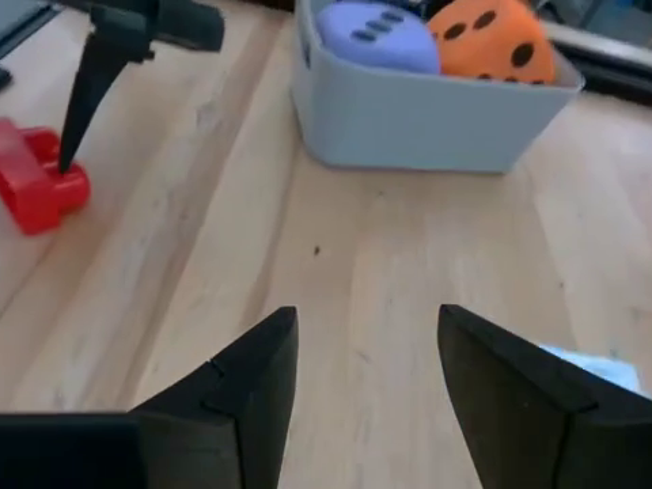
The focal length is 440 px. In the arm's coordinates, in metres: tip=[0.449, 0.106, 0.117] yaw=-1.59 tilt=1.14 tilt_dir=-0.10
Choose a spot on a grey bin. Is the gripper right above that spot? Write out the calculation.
Grey bin: at (383, 117)
Where the gripper would land: (305, 469)
Offset right in the picture: about 0.036 m
Offset up in the picture: about 0.199 m
Picture right, in the arm's axes = (cos(yaw), sin(yaw)) = (cos(-1.59), sin(-1.59)) = (-0.019, -1.000)
Picture up, in the arm's axes = (-sin(yaw), cos(yaw)) = (1.000, -0.019)
Move = offset right * picture right + offset up * picture up = 0.036 * (-0.019, -1.000) + 0.199 * (1.000, -0.019) = (0.198, -0.040) m
New position = tip + move = (0.449, 0.106) + (0.198, -0.040) = (0.647, 0.066) m
Length of the move = sqrt(0.198^2 + (-0.040)^2) = 0.202 m
Lined up (within 0.02 m)? 0.202 >= 0.02, so no
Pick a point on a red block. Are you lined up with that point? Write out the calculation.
Red block: at (42, 194)
Where the gripper would land: (305, 469)
Offset right in the picture: about -0.142 m
Offset up in the picture: about 0.108 m
Picture right, in the arm's axes = (cos(yaw), sin(yaw)) = (cos(-1.59), sin(-1.59)) = (-0.019, -1.000)
Picture up, in the arm's axes = (-sin(yaw), cos(yaw)) = (1.000, -0.019)
Move = offset right * picture right + offset up * picture up = -0.142 * (-0.019, -1.000) + 0.108 * (1.000, -0.019) = (0.111, 0.140) m
New position = tip + move = (0.449, 0.106) + (0.111, 0.140) = (0.560, 0.246) m
Length of the move = sqrt(0.111^2 + 0.140^2) = 0.179 m
Lined up (within 0.02 m)? 0.179 >= 0.02, so no
